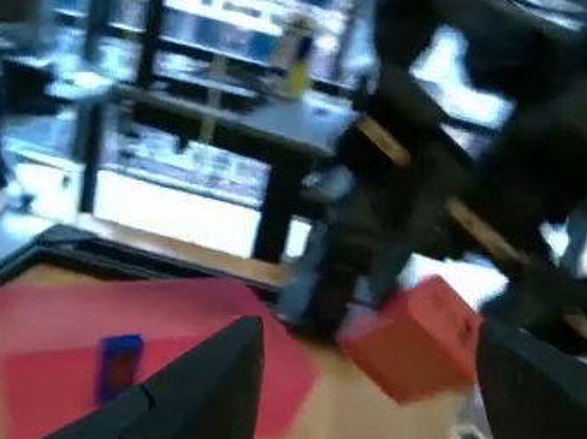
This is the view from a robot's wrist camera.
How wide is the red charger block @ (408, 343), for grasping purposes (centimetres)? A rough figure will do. Looks like 6 cm.
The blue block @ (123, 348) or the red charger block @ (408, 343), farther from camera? The blue block lies farther out.
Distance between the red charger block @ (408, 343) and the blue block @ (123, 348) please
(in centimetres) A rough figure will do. I get 31 cm.
